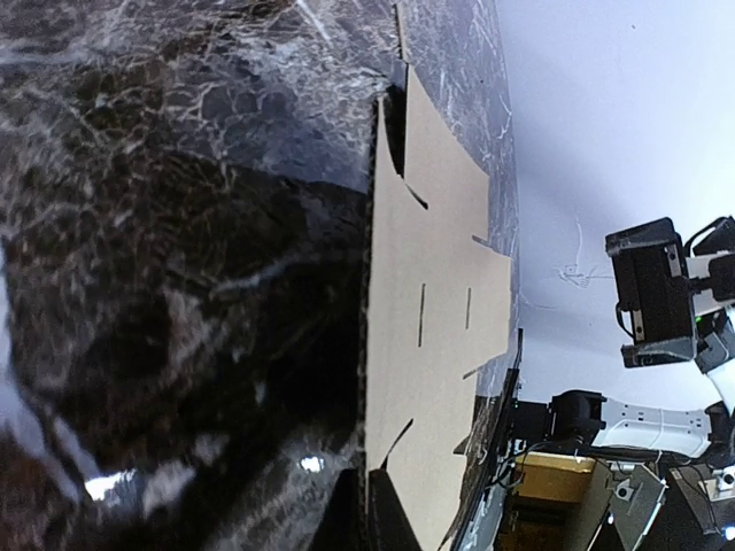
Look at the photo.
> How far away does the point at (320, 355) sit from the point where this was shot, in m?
0.119 meters
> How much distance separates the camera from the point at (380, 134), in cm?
14.7 centimeters
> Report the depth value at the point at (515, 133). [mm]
599 millimeters
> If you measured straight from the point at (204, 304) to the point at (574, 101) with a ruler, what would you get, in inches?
26.1 inches
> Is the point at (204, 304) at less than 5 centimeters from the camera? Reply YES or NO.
NO
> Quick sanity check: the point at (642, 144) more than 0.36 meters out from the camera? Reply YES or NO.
YES
